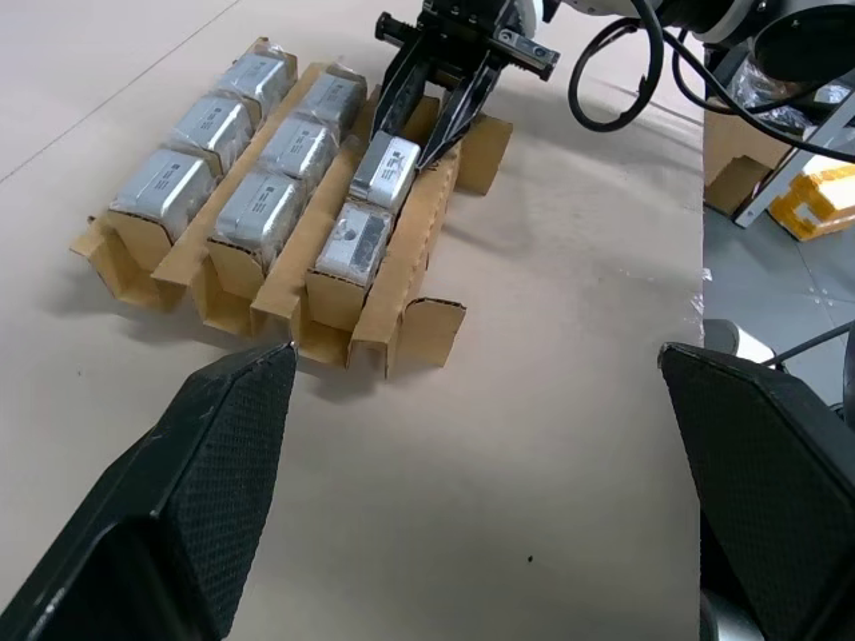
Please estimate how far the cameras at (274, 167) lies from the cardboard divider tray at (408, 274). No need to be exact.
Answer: 8 centimeters
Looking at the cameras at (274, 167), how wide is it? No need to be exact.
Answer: 3 centimeters
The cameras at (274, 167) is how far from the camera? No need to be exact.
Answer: 24 centimeters
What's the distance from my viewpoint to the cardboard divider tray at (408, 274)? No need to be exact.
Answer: 23 centimeters
